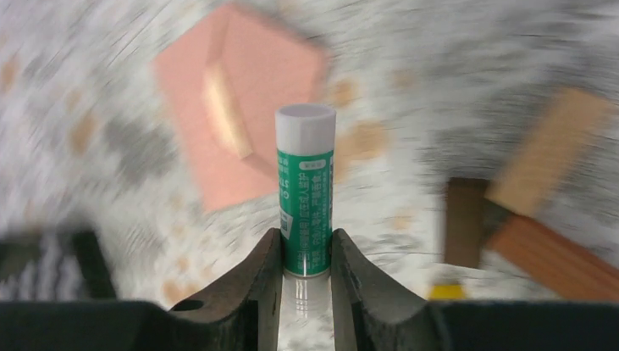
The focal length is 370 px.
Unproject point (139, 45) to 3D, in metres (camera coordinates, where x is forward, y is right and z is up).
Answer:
(0.373, -0.173, 0.132)

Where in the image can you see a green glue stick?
[306,184]

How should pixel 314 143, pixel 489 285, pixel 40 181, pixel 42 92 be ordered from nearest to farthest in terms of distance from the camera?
pixel 314 143 < pixel 489 285 < pixel 42 92 < pixel 40 181

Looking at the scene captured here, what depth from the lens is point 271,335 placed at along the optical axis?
113 millimetres

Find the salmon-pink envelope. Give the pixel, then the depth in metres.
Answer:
(264,69), 0.303 metres

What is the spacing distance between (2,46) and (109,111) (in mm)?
239

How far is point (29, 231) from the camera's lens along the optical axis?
625 mm

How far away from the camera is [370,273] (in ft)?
0.301

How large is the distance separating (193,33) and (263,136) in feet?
0.377

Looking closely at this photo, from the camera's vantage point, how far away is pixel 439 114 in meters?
0.246

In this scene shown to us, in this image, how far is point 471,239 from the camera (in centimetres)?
24.0

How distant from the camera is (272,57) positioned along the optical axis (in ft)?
0.973

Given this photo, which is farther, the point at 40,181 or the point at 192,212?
the point at 40,181

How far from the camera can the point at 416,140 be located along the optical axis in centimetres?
25.8

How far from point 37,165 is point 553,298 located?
0.658 m

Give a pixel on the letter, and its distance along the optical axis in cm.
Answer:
(226,112), 33.4 cm

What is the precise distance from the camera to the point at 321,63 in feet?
0.914

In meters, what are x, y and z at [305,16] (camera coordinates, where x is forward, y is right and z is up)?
(0.277, -0.003, 0.119)

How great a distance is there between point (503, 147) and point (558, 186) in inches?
1.54

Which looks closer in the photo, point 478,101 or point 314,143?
point 314,143
